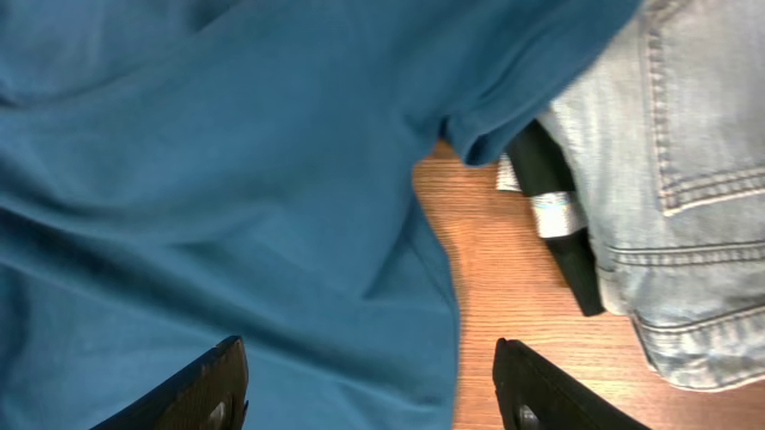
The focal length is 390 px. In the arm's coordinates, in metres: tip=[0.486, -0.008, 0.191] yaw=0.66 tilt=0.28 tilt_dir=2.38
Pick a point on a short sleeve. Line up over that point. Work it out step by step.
Short sleeve: pixel (545, 36)
Going straight down, the gripper lands at: (390, 228)
Offset right in the picture ~ 0.076 m
Offset up in the picture ~ 0.107 m
Picture right, in the arm's axes = (cos(yaw), sin(yaw)) = (cos(0.66), sin(0.66)) = (0.790, 0.613)
Picture up, in the arm's axes = (-sin(yaw), cos(yaw)) = (-0.613, 0.790)
Move = offset right * picture right + offset up * picture up = 0.076 * (0.790, 0.613) + 0.107 * (-0.613, 0.790) = (-0.006, 0.131) m
Target = tip + move = (0.486, -0.008) + (-0.006, 0.131) = (0.480, 0.123) m
Distance to move = sqrt((-0.006)**2 + 0.131**2) = 0.131 m
Lined up to begin with (within 0.02 m)? 0.131 >= 0.02, so no
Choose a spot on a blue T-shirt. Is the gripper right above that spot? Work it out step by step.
Blue T-shirt: pixel (221, 126)
Going straight down, the gripper lands at: (390, 228)
Offset right in the picture ~ -0.114 m
Offset up in the picture ~ 0.067 m
Picture right, in the arm's axes = (cos(yaw), sin(yaw)) = (cos(0.66), sin(0.66)) = (0.790, 0.613)
Picture up, in the arm's axes = (-sin(yaw), cos(yaw)) = (-0.613, 0.790)
Move = offset right * picture right + offset up * picture up = -0.114 * (0.790, 0.613) + 0.067 * (-0.613, 0.790) = (-0.131, -0.017) m
Target = tip + move = (0.486, -0.008) + (-0.131, -0.017) = (0.355, -0.025) m
Distance to move = sqrt((-0.131)**2 + (-0.017)**2) = 0.132 m
Lined up (within 0.02 m)? 0.132 >= 0.02, so no
